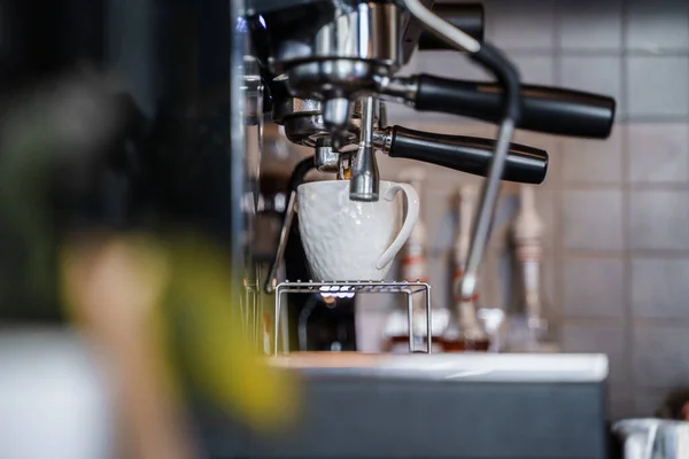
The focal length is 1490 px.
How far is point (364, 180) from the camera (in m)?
1.122
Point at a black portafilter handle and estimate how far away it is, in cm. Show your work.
Pixel: (533, 107)
Edge pixels: (416, 91), (613, 118)
Span in pixels = √((613 - 416)² + (118 - 91)²) = 199 px
Actual span ≈ 14.4 cm
Distance from the camera = focal length · actual span / span in pixels = 1490 · 14.4 / 199 = 107.8 cm
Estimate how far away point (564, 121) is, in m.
1.081
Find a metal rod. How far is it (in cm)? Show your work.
Pixel: (486, 209)
Edge pixels: (463, 298), (509, 119)
Span in pixels = √((509 - 463)² + (298 - 119)²) = 185 px
Actual span ≈ 12.6 cm
Distance from the camera = focal length · actual span / span in pixels = 1490 · 12.6 / 185 = 101.5 cm
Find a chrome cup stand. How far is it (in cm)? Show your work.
Pixel: (356, 290)
Edge pixels: (276, 298), (430, 302)
Span in pixels = √((430 - 276)² + (302 - 298)²) = 154 px
Actual span ≈ 12.5 cm
Distance from the camera = focal length · actual span / span in pixels = 1490 · 12.5 / 154 = 120.9 cm
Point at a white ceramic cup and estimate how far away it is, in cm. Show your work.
Pixel: (353, 230)
Edge pixels: (301, 235), (416, 220)
Span in pixels = √((416 - 301)² + (235 - 220)²) = 116 px
Actual span ≈ 9.7 cm
Distance from the camera = focal length · actual span / span in pixels = 1490 · 9.7 / 116 = 124.6 cm
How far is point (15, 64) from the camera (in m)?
1.024
